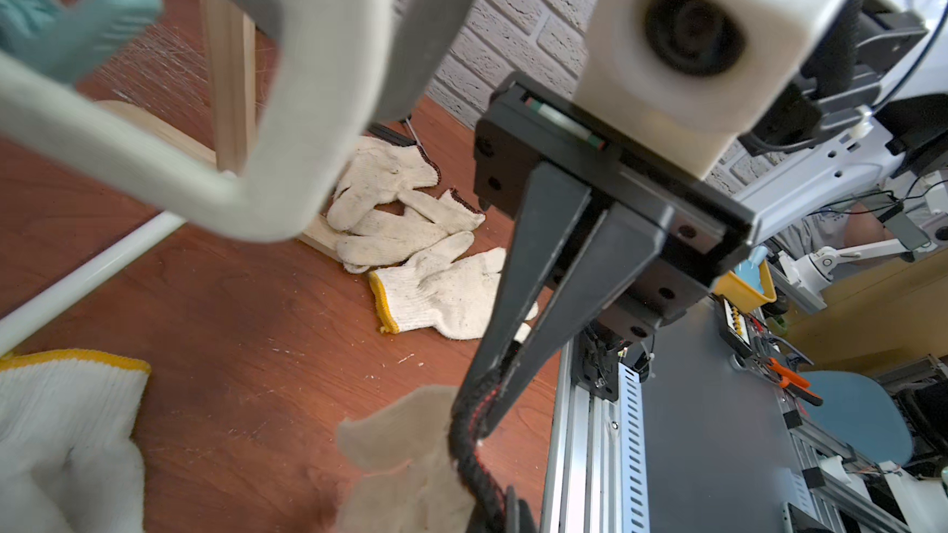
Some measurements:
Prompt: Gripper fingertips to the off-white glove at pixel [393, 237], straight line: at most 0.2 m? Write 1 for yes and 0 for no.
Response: 0

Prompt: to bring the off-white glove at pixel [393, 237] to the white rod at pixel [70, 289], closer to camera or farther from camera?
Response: closer

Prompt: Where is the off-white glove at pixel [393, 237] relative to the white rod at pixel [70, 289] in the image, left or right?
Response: right

